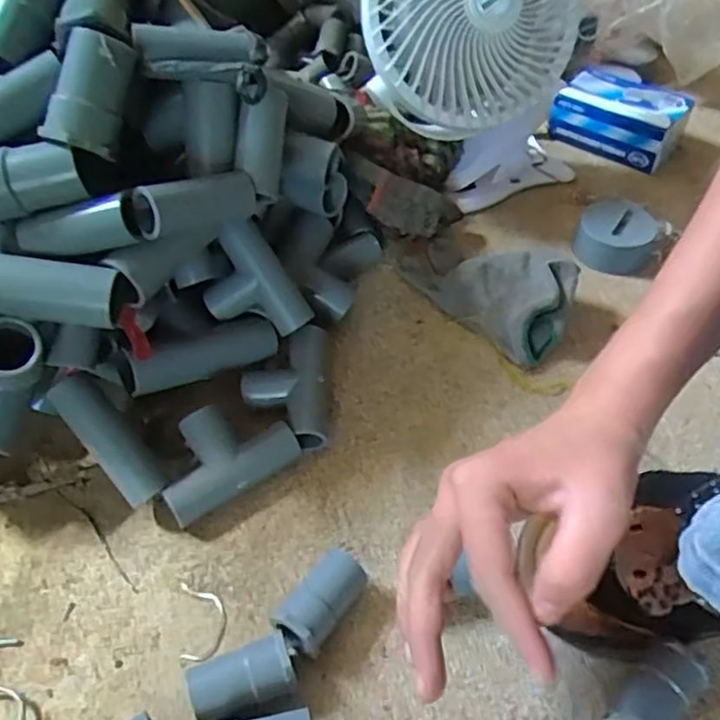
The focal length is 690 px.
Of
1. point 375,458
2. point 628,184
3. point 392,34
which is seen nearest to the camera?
point 375,458

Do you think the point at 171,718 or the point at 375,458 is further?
the point at 375,458

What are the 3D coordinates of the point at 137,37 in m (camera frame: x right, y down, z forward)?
(-0.125, -0.182, 0.387)

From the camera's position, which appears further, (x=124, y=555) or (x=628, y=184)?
(x=628, y=184)

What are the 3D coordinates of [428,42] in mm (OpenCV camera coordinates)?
(52, -239, 516)

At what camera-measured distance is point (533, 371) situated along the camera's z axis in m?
0.51

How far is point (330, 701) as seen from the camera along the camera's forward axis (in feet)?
1.18

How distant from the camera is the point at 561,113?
701mm

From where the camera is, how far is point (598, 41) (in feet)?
2.59

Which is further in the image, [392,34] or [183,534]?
[392,34]

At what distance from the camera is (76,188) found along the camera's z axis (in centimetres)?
36.9

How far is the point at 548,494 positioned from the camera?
28.0 centimetres

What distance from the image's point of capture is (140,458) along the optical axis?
0.42 meters

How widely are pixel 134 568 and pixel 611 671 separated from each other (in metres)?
0.28

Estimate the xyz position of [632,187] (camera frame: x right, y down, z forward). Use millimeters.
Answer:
(269, -170, 676)

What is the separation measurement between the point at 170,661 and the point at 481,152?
0.49 m

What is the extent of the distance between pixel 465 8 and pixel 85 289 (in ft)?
1.13

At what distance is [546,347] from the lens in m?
0.51

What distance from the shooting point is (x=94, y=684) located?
368mm

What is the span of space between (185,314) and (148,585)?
17.6 cm

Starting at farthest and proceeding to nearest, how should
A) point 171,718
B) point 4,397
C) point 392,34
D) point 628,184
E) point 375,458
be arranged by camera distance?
point 628,184 > point 392,34 > point 375,458 > point 4,397 > point 171,718

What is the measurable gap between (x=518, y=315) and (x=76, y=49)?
0.33 metres

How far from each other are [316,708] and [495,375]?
0.26 m
